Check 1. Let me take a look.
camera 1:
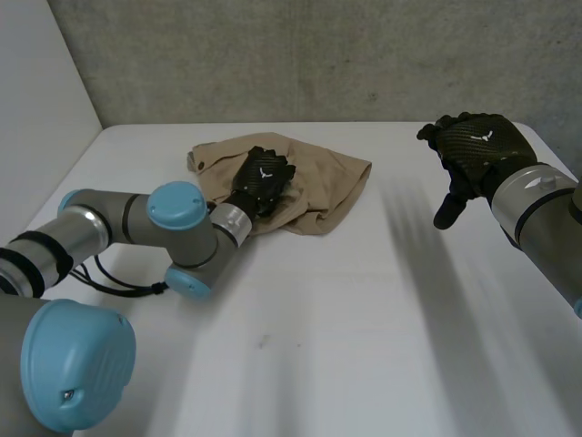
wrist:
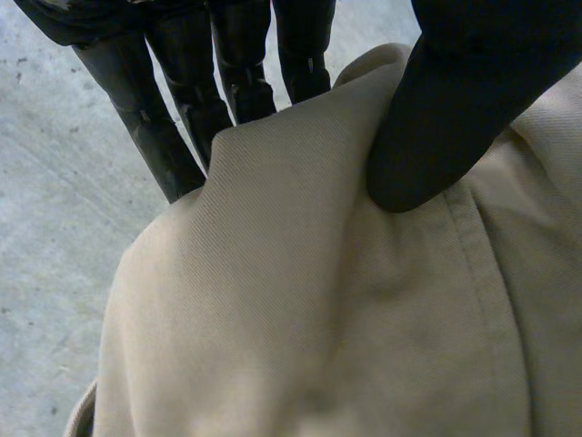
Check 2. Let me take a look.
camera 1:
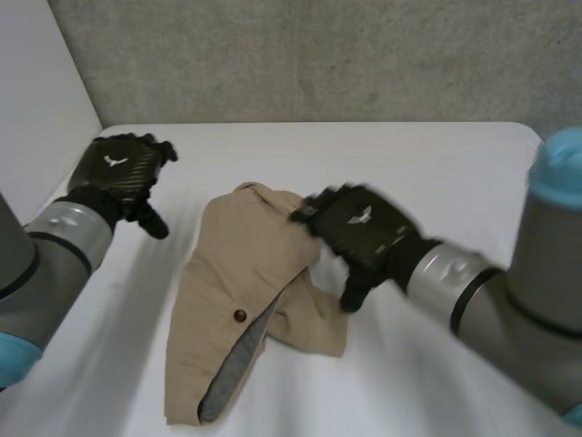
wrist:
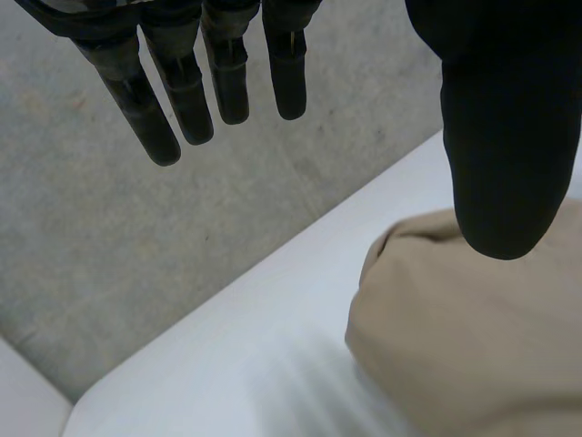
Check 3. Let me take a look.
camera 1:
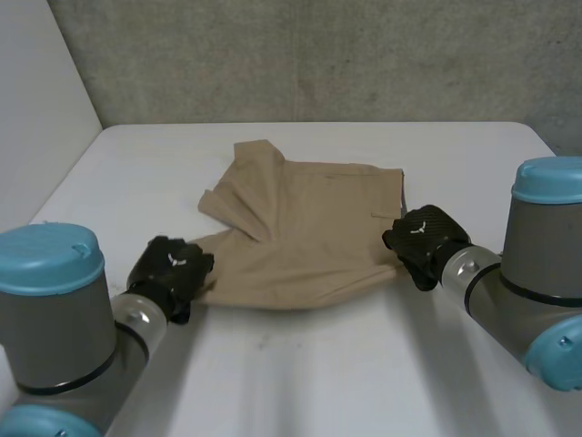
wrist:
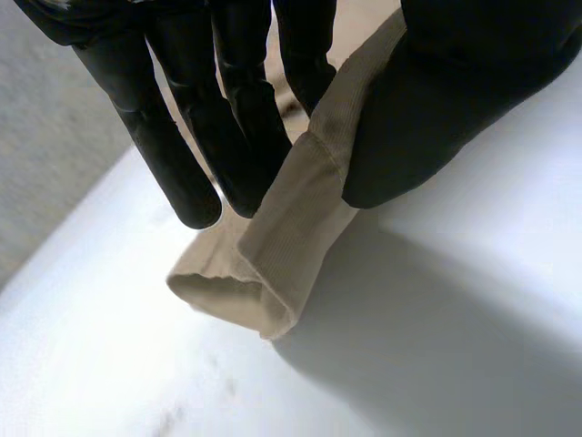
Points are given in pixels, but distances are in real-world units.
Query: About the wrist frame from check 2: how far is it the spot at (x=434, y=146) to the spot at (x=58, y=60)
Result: 70.9 centimeters
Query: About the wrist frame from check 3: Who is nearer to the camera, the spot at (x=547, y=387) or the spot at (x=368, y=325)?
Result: The spot at (x=547, y=387)
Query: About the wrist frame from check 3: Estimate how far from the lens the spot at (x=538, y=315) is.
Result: 17.5 centimeters
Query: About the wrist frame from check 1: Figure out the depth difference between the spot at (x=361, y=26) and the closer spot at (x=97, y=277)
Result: 34.2 centimeters
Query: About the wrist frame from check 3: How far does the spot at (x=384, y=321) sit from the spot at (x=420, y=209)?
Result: 8.1 centimeters
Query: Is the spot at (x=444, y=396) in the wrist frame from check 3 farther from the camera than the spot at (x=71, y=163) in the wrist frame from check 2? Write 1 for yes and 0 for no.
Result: 0
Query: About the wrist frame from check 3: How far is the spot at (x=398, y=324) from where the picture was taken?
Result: 20.6 centimeters
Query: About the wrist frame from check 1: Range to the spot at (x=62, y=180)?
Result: 44.8 centimeters
